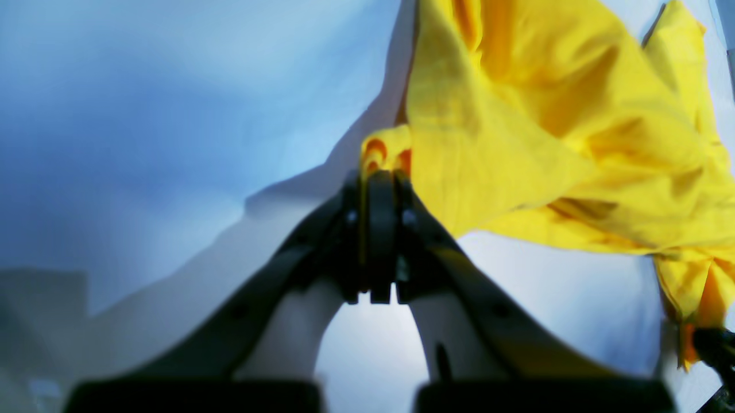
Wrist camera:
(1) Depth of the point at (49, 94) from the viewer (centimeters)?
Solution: 12.5 cm from the camera.
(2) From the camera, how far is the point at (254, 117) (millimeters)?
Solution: Approximately 160 mm.
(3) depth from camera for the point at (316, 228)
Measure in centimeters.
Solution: About 8.9 cm.
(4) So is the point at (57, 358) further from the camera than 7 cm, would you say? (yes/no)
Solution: yes
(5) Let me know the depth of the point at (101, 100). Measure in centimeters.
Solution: About 13.3 cm from the camera.
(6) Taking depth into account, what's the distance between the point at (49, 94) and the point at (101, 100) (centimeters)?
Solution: Just about 1.7 cm.
